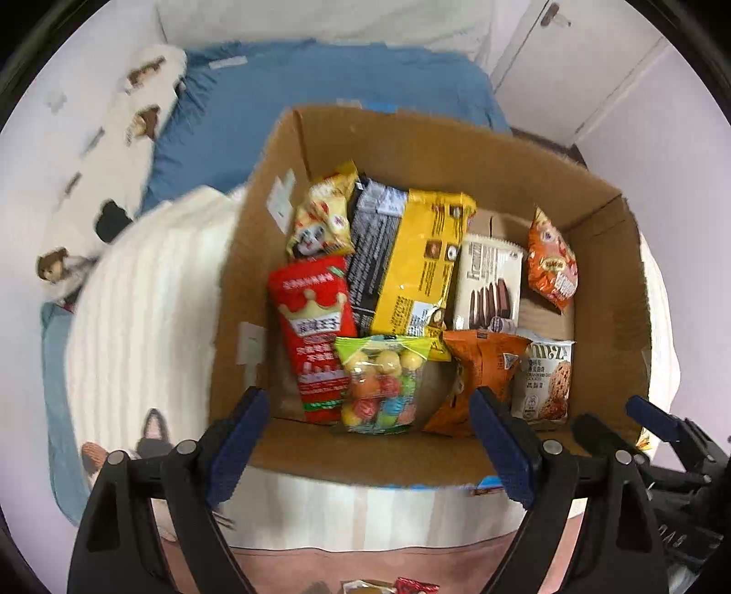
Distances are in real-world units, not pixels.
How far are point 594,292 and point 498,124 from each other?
3.880 ft

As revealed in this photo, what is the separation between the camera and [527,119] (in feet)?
4.748

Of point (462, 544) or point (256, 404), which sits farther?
point (462, 544)

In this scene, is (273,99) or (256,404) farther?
(273,99)

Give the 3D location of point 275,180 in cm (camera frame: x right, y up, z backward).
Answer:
(-6.8, 9.6, -17.6)

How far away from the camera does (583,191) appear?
0.190 m

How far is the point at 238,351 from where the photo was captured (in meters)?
0.159

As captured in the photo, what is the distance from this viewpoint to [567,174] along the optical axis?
6.99 inches

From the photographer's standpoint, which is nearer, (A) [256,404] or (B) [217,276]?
(A) [256,404]

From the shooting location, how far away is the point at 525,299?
0.808ft

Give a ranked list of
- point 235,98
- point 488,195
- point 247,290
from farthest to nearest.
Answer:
1. point 235,98
2. point 488,195
3. point 247,290

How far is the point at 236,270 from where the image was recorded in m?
0.149

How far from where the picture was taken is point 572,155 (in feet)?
5.150

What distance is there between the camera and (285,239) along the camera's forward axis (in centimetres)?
21.8

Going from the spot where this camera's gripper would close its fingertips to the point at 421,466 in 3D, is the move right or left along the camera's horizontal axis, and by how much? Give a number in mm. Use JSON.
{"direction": "right", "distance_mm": 31}

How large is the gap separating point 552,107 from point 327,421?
2324 millimetres

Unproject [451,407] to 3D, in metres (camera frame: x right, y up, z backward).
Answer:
(0.066, -0.077, -0.210)

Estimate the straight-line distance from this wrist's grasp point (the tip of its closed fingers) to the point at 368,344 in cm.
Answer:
5.9

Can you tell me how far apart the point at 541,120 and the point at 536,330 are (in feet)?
7.210

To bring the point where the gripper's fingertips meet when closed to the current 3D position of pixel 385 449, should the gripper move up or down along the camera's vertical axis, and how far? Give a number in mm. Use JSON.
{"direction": "down", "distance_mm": 58}

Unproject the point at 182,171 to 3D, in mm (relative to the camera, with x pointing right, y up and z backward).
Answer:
(-528, 399, -569)

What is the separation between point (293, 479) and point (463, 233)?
257 mm

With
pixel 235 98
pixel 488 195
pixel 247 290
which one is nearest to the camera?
pixel 247 290

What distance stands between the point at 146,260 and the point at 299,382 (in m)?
0.197

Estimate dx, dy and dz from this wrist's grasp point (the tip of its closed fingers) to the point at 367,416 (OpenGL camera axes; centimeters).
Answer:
(-0.2, -3.9, -5.8)

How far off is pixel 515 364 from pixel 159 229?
359 mm

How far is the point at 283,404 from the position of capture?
0.219m
